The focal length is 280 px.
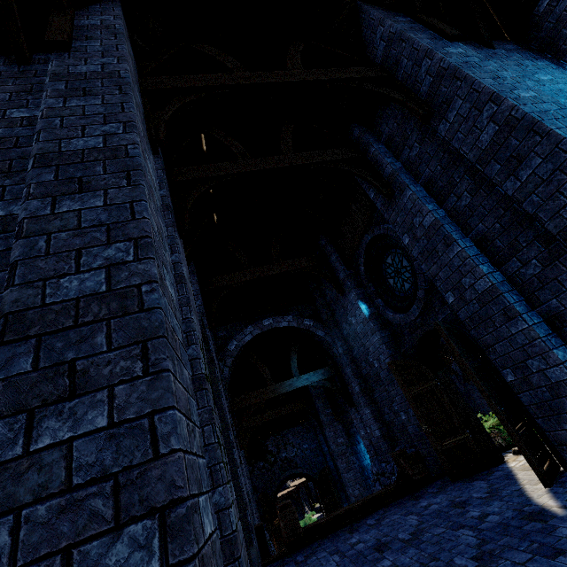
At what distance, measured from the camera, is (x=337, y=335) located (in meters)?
11.1

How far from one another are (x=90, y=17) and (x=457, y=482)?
1020cm

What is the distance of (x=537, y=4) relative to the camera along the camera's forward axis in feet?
18.5

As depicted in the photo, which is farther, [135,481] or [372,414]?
[372,414]

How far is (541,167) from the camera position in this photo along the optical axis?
345 centimetres

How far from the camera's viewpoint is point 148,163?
2848mm

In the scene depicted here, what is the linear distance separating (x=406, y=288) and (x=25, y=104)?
7604mm

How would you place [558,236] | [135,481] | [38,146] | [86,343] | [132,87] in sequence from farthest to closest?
[558,236] → [132,87] → [38,146] → [86,343] → [135,481]

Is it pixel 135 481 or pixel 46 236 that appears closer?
pixel 135 481

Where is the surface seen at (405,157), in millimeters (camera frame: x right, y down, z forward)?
(2516, -2608, 5855)

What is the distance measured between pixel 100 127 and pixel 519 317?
18.5 ft

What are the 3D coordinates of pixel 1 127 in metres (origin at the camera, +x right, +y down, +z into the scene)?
(-2.88, -1.60, 2.89)

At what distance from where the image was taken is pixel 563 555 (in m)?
2.59

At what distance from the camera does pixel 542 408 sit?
162 inches

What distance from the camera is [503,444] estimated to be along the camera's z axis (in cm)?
707

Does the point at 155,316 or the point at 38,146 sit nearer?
the point at 155,316

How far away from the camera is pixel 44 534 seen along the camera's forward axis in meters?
1.06

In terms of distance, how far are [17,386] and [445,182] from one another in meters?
6.07

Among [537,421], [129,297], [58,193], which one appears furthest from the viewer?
[537,421]

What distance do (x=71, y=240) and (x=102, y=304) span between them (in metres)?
0.57

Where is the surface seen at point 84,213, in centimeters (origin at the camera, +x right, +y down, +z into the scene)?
(-137, -48, 196)

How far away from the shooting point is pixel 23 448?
3.93 feet

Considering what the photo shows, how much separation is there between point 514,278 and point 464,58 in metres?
3.45
